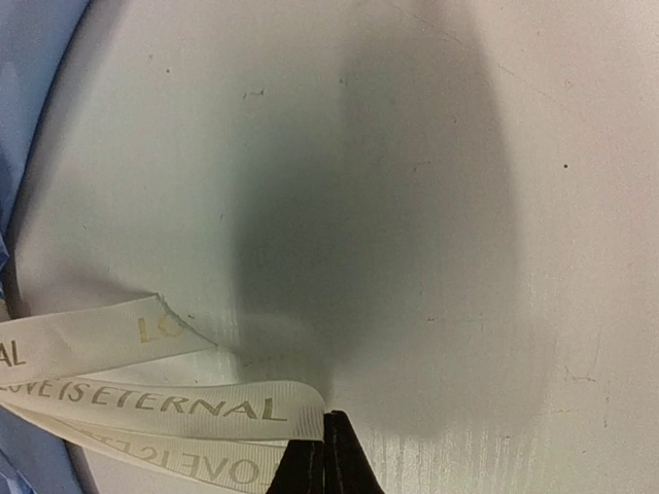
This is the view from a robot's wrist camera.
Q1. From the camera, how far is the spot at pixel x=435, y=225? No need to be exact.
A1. around 10 cm

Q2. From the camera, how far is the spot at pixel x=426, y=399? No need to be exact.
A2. around 10 cm

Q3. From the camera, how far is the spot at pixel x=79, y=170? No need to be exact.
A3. around 13 cm

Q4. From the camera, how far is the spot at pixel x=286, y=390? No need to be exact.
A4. around 11 cm

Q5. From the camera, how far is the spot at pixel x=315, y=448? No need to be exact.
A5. around 7 cm

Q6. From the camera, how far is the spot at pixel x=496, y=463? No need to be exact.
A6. around 10 cm

